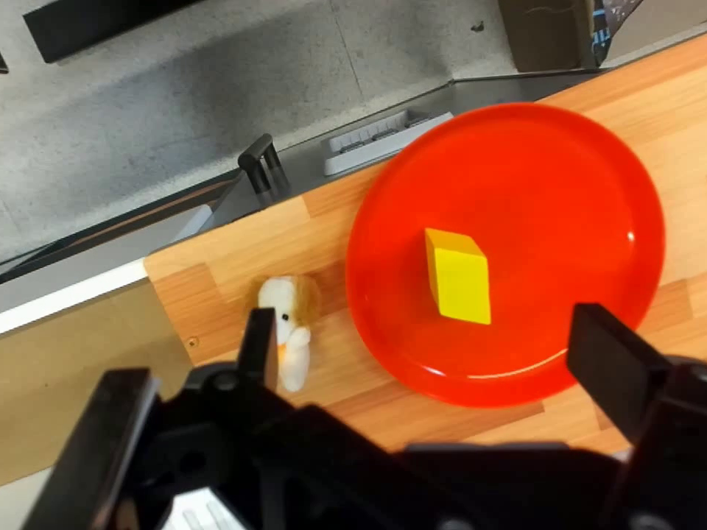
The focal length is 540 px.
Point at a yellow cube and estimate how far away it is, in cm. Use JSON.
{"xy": [462, 286], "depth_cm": 27.7}
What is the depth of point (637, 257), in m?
0.307
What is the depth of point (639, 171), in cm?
28.5
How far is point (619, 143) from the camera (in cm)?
28.2
